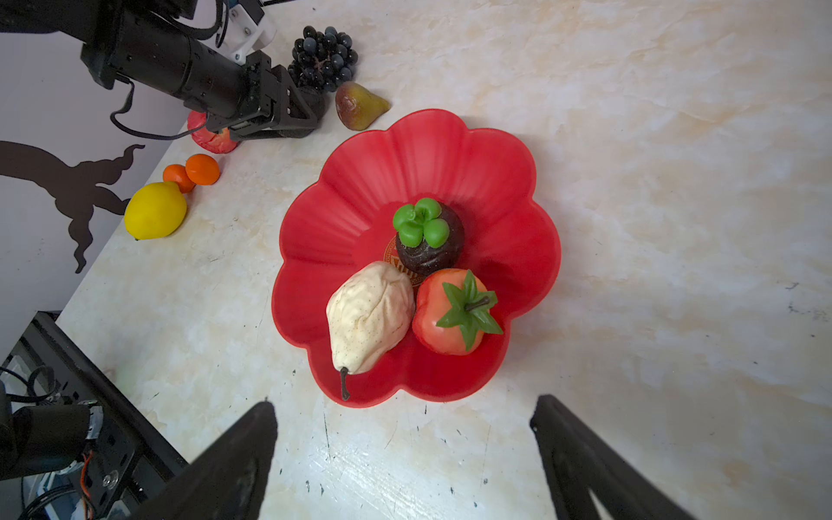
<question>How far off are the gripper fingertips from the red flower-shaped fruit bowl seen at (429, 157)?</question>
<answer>about 0.251 m</answer>
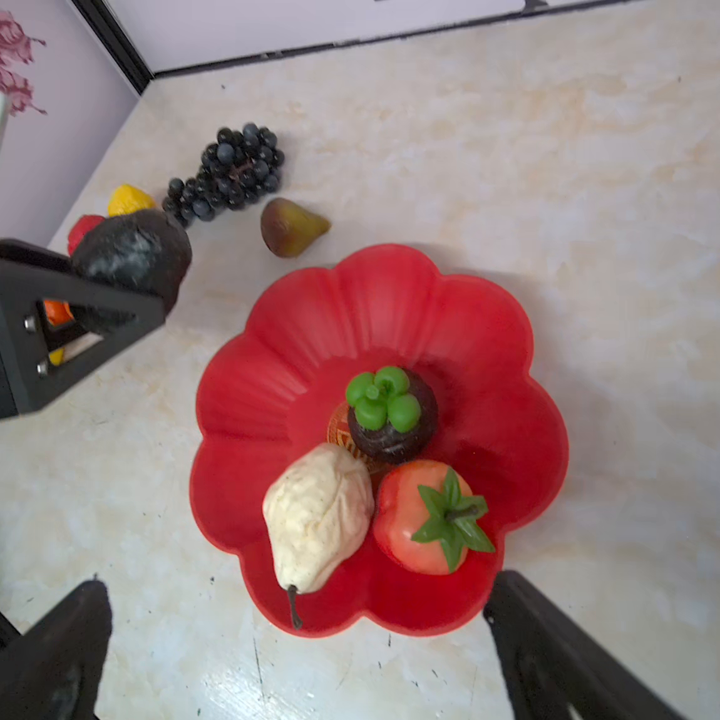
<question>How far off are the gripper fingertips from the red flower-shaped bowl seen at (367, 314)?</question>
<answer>about 0.274 m</answer>
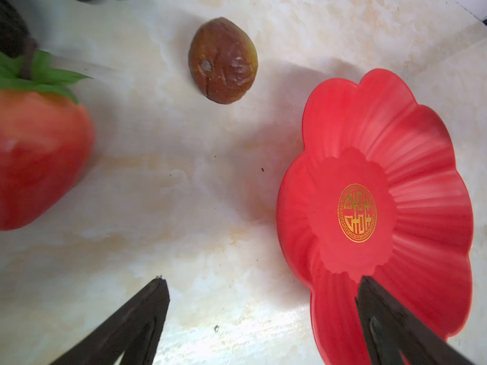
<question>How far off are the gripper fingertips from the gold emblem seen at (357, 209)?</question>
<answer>about 0.169 m</answer>
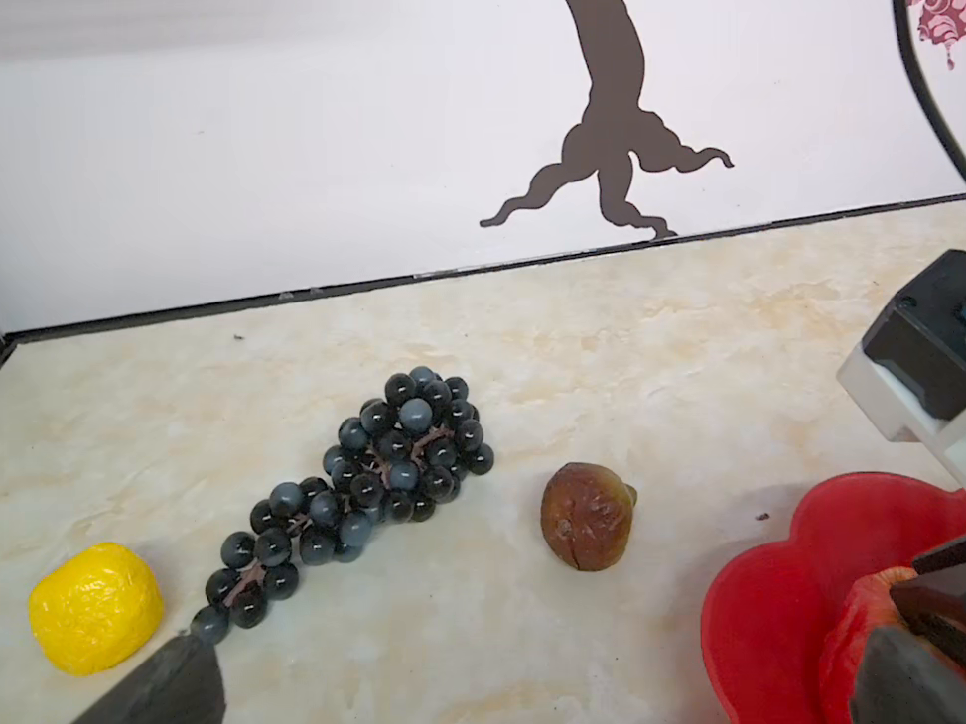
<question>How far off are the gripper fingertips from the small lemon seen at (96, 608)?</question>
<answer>about 0.308 m</answer>
